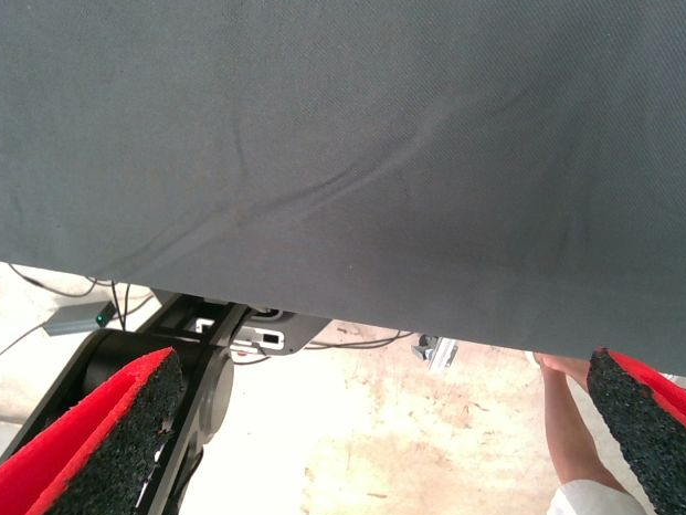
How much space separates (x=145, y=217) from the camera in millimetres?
223

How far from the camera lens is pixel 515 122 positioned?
0.184m

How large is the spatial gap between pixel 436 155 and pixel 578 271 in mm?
101

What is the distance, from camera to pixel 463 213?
0.687 feet

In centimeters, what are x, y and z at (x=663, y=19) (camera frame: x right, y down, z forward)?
(12.1, -9.0, 15.9)

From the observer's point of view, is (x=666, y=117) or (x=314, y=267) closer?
(x=666, y=117)

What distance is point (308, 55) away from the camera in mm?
176

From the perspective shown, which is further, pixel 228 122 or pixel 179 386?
pixel 228 122

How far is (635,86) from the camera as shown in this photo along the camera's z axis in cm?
17.2

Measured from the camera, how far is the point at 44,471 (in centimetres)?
6.2

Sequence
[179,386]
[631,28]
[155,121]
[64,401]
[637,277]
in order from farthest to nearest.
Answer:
1. [64,401]
2. [637,277]
3. [155,121]
4. [631,28]
5. [179,386]

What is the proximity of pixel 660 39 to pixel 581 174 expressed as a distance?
5.7 cm

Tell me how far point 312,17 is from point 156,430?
0.156m

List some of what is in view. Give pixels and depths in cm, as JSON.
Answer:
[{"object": "black stand", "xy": [202, 357], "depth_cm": 32.2}]

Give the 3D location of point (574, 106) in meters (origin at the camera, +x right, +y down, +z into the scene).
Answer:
(0.098, -0.064, 0.178)

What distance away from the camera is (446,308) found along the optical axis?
242 millimetres

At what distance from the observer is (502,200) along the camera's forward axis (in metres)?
0.204

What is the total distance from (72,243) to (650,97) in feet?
0.947
